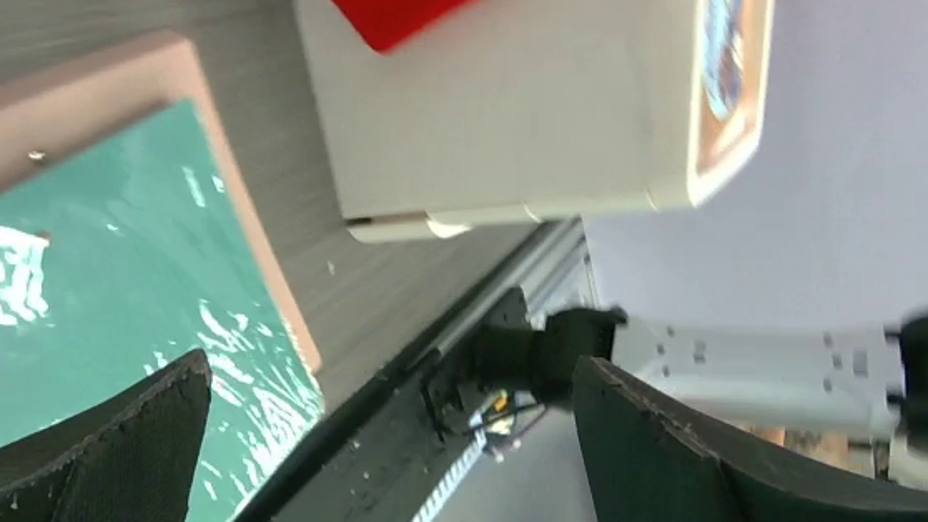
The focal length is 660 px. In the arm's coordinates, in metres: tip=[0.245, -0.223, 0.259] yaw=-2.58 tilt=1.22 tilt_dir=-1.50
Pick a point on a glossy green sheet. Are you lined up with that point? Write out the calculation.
Glossy green sheet: pixel (32, 308)
Going straight down, the gripper lands at: (1, 345)
Gap right in the picture ≈ 0.012 m
Gap up in the picture ≈ 0.016 m
Picture right, in the arm's axes = (cos(yaw), sin(yaw)) = (cos(-2.58), sin(-2.58)) = (-0.846, -0.533)
Picture up, in the arm's axes = (-sin(yaw), cos(yaw)) = (0.533, -0.846)
Move = gap right * picture right + gap up * picture up = 0.012 * (-0.846, -0.533) + 0.016 * (0.533, -0.846) = (-0.002, -0.020) m
New position = tip + move = (0.245, -0.223) + (-0.002, -0.020) = (0.243, -0.243) m
Distance to move = sqrt((-0.002)^2 + (-0.020)^2) = 0.02010 m
Lined up (within 0.02 m)? 0.02010 >= 0.02, so no
